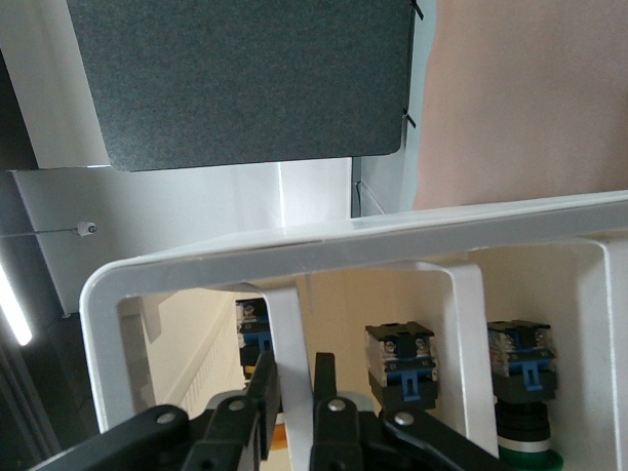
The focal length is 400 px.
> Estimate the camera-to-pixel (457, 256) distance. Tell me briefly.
Depth: 156 mm.
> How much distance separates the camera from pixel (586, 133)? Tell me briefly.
Close to 286 mm.
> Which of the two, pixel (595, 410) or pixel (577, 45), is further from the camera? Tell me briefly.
Pixel (577, 45), I'd say.
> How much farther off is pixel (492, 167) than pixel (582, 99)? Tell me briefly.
125 mm, approximately.
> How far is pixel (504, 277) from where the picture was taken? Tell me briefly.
That's 231 mm.
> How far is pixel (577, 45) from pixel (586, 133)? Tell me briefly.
Around 66 mm.
